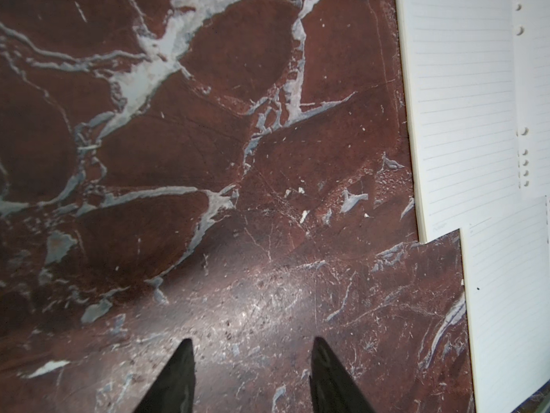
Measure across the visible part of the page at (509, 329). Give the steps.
Actual size ~ 19.6 cm
Opposite edges: (503, 214), (514, 409)
Size in the image = sqrt((514 - 503)**2 + (409 - 214)**2) = 195 px
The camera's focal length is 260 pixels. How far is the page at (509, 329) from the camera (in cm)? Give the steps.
Depth = focal length * actual size / size in the image = 260 * 19.6 / 195 = 26.1 cm
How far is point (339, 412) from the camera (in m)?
0.07
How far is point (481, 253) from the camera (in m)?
0.24
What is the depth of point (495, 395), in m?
0.26
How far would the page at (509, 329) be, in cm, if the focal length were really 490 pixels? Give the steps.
Depth = focal length * actual size / size in the image = 490 * 19.6 / 195 = 49.3 cm
